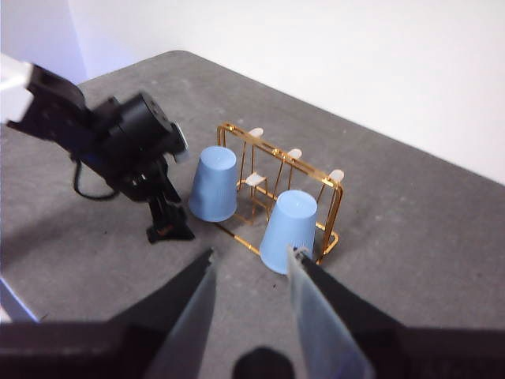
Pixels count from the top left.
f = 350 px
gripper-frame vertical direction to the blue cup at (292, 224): down
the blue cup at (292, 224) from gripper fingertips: 354 mm
